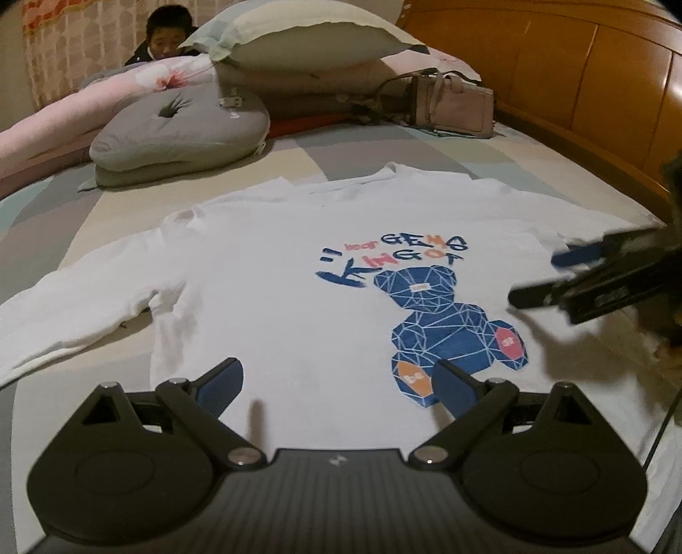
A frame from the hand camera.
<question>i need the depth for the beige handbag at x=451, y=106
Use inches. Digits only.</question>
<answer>24.4</answer>
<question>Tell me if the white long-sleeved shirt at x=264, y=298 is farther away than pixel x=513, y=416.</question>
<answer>Yes.</answer>
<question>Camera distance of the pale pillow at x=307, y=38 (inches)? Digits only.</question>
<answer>17.3</answer>
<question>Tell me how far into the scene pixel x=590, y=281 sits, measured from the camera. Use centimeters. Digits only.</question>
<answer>13.8</answer>
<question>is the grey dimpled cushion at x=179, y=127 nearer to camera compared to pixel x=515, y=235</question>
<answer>No.</answer>
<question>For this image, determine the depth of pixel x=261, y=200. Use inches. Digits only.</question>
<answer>13.6</answer>
